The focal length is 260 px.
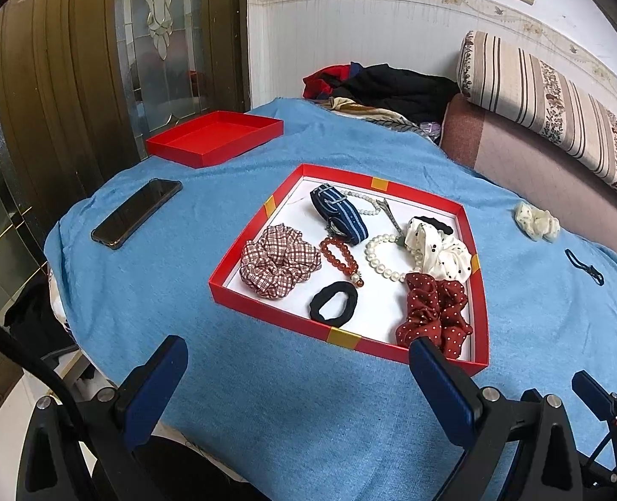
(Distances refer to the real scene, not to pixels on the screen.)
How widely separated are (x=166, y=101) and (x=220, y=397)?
0.954m

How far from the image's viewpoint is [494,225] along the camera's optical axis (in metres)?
0.367

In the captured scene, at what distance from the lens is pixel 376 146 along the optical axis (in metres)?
0.527

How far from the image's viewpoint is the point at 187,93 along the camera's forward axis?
2.549 feet

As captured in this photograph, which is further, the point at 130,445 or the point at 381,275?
the point at 381,275

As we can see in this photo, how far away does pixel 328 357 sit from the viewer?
202 millimetres

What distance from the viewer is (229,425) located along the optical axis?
15.8 cm

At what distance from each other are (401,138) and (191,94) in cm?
77.7

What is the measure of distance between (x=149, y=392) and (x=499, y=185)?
2.472 ft

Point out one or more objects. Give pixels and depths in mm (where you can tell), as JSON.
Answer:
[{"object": "blue striped strap", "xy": [339, 213], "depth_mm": 276}, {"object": "white dotted scrunchie", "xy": [442, 245], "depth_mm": 249}, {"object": "red box lid", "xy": [216, 137], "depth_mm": 543}, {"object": "amber bead bracelet", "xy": [339, 256]}, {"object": "black phone", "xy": [137, 213], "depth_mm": 317}, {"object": "plaid scrunchie", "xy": [278, 260], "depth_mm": 239}]

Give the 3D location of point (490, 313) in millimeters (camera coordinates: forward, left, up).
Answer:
(239, -208, -69)

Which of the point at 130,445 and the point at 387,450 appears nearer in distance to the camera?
the point at 130,445

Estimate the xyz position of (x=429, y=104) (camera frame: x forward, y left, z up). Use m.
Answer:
(0.619, -0.357, 0.429)

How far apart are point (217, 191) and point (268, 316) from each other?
23.9 centimetres

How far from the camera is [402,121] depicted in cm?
59.9

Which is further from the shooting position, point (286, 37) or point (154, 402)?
point (286, 37)

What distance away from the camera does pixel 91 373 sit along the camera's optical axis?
1.634ft

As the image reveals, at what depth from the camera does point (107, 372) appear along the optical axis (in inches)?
6.84
